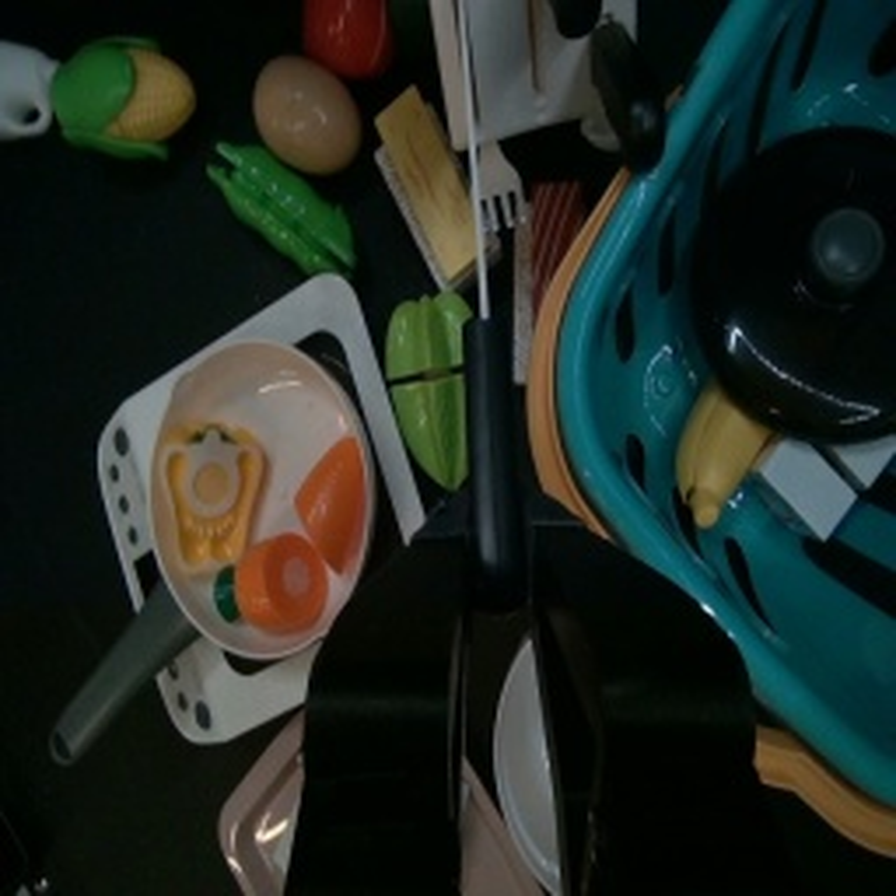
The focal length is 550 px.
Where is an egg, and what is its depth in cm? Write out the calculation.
Pixel: (306, 117)
Opposite edges: (253, 115), (358, 115)
Apparent size = 358 - 253 = 105 px
True size ≈ 5.4 cm
Distance from the camera = focal length * true size / apparent size = 550 * 5.4 / 105 = 28.3 cm
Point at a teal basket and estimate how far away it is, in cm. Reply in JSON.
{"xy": [631, 358], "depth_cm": 27.2}
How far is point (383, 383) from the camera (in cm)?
27.4
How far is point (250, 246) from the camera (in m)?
0.309
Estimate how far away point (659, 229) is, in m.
0.215
